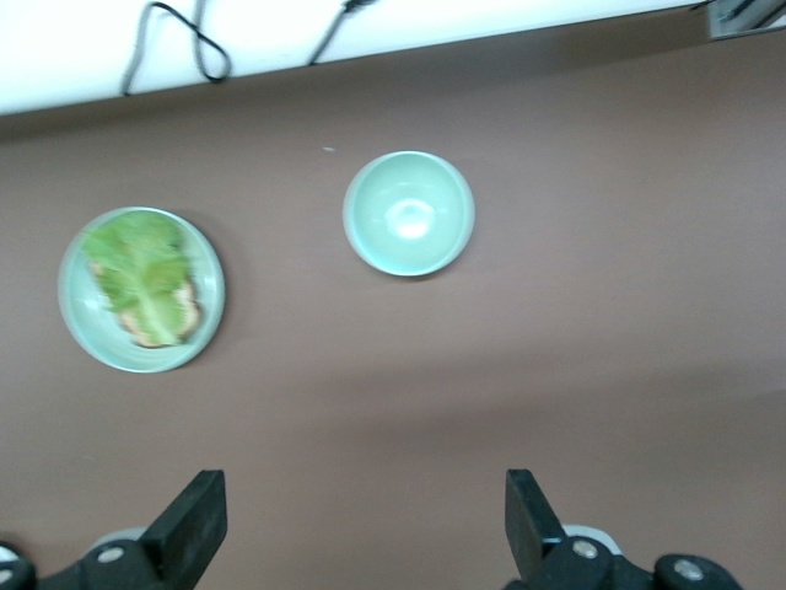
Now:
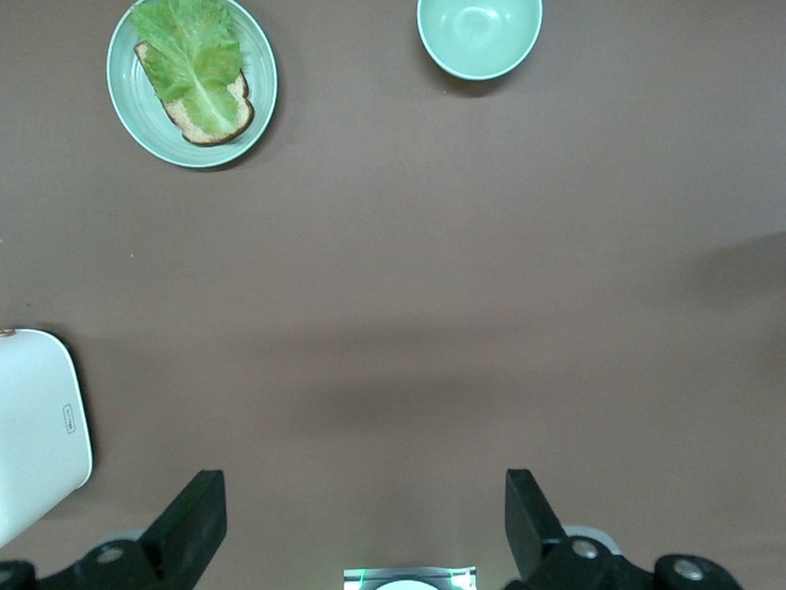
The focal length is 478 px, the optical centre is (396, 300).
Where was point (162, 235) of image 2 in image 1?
[118, 435]
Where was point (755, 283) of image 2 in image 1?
[751, 452]
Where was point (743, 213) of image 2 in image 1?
[721, 378]
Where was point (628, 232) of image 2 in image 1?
[597, 406]
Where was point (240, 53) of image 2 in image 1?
[186, 260]
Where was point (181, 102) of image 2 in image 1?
[132, 311]
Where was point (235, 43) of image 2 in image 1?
[179, 255]
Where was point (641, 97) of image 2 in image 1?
[591, 269]
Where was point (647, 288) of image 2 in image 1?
[628, 464]
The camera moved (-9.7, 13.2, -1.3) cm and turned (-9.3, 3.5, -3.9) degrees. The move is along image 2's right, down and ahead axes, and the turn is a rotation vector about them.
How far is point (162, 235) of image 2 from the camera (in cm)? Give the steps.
Match in image 1: (118, 435)
Lens distortion: small
With the camera's turn undone = (118, 435) rotated by (9.3, -3.5, 3.9) degrees = (80, 338)
Disparity in y = 338 - 235 = 103 px
Pixels from centre = 338 - 300 = 38 px
Depth = (focal length × move down - pixels from centre × move ahead) / disparity = (478 × 13.2 - 38 × (-1.3)) / 103 = (6309.6 - (-49.4)) / 103 = 6359 / 103 = 61.7 cm
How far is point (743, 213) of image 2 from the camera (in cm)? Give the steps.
Match in image 1: (721, 378)
Lens distortion: small
With the camera's turn undone = (721, 378) rotated by (9.3, -3.5, 3.9) degrees = (672, 318)
Disparity in y = 318 - 213 = 105 px
Pixels from centre = 318 - 300 = 18 px
Depth = (focal length × move down - pixels from centre × move ahead) / disparity = (478 × 13.2 - 18 × (-1.3)) / 105 = (6309.6 - (-23.4)) / 105 = 6333 / 105 = 60.3 cm
